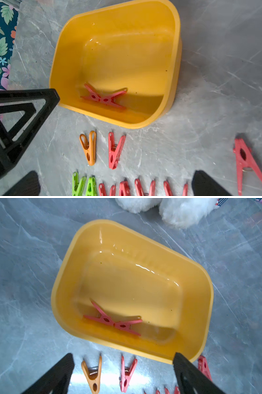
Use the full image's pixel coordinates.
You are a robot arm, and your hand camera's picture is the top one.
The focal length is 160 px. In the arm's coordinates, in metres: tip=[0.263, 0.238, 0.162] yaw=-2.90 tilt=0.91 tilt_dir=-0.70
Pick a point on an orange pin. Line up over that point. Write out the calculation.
Orange pin: pixel (88, 147)
Where the gripper would land: (180, 153)
Offset right in the picture ≈ -0.157 m
Offset up in the picture ≈ -0.002 m
Picture right, in the arm's axes = (cos(yaw), sin(yaw)) = (cos(-2.90), sin(-2.90)) = (-0.971, -0.239)
Picture up, in the arm's axes = (-sin(yaw), cos(yaw)) = (0.239, -0.971)
Move = offset right * picture right + offset up * picture up = -0.157 * (-0.971, -0.239) + (-0.002) * (0.239, -0.971) = (0.152, 0.039) m
Goal = tip + move = (0.263, 0.238) + (0.152, 0.039) = (0.415, 0.277) m
Length of the move = sqrt(0.152^2 + 0.039^2) = 0.157 m
Lined up already (within 0.02 m)? 0.157 >= 0.02, so no
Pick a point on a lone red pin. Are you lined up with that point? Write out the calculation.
Lone red pin: pixel (247, 164)
Where the gripper would land: (180, 153)
Offset right in the picture ≈ 0.069 m
Offset up in the picture ≈ -0.006 m
Picture right, in the arm's axes = (cos(yaw), sin(yaw)) = (cos(-2.90), sin(-2.90)) = (-0.971, -0.239)
Picture up, in the arm's axes = (-sin(yaw), cos(yaw)) = (0.239, -0.971)
Move = offset right * picture right + offset up * picture up = 0.069 * (-0.971, -0.239) + (-0.006) * (0.239, -0.971) = (-0.068, -0.011) m
Goal = tip + move = (0.263, 0.238) + (-0.068, -0.011) = (0.195, 0.227) m
Length of the move = sqrt((-0.068)^2 + (-0.011)^2) = 0.069 m
Lined up (within 0.02 m)? 0.069 >= 0.02, so no
